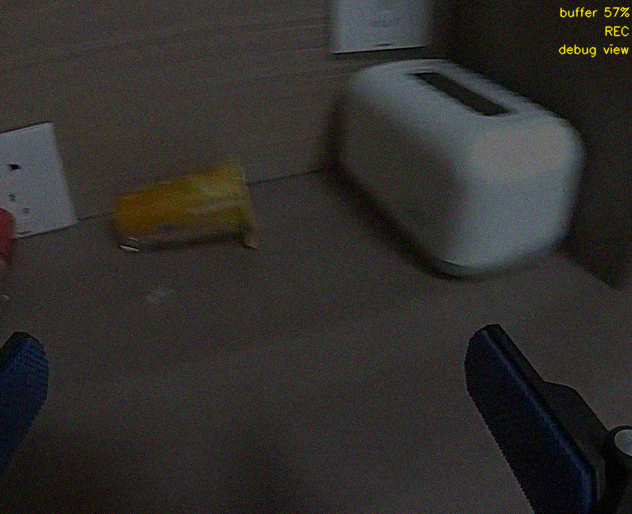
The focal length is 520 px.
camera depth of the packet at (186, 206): 322mm
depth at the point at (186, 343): 278mm
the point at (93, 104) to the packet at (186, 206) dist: 101mm
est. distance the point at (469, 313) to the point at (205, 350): 154mm
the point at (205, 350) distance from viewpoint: 275mm
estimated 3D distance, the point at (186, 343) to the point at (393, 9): 285mm
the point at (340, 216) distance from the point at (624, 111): 212mm
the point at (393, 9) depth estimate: 363mm
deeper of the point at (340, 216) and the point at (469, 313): the point at (340, 216)
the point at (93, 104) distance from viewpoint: 321mm
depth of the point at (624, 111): 266mm
